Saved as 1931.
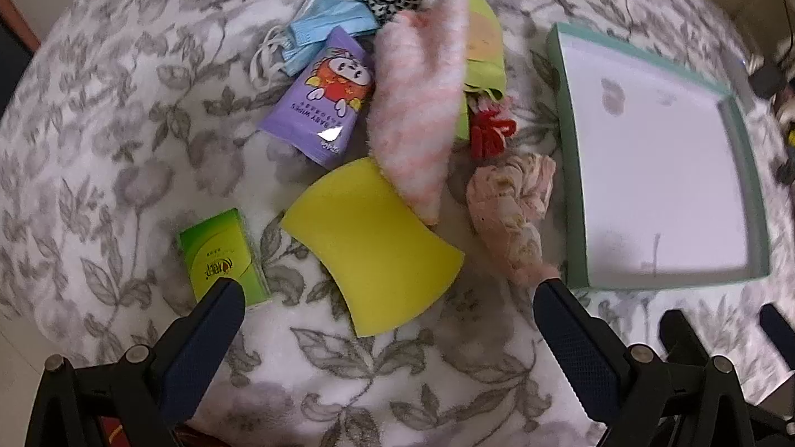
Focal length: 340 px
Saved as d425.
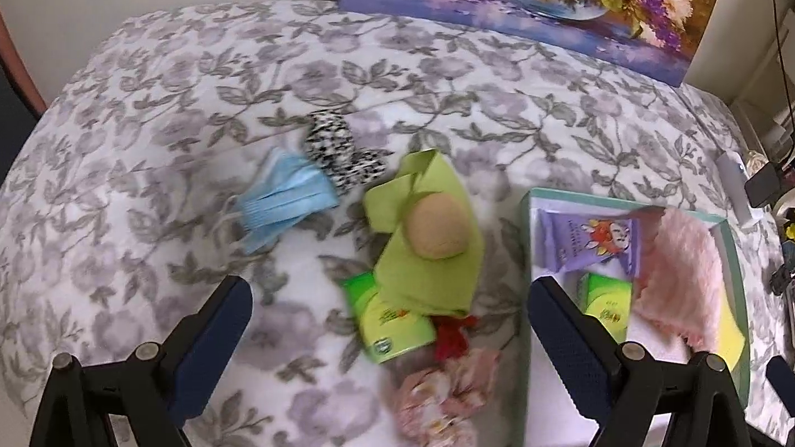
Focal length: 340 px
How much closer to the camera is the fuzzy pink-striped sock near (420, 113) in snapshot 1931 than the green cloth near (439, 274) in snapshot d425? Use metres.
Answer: 0.040 metres
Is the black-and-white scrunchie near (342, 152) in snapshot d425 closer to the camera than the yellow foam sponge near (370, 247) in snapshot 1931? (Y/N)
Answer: N
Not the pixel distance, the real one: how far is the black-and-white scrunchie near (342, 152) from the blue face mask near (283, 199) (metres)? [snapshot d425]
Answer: 0.060 metres
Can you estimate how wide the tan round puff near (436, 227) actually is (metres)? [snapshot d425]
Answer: 0.051 metres
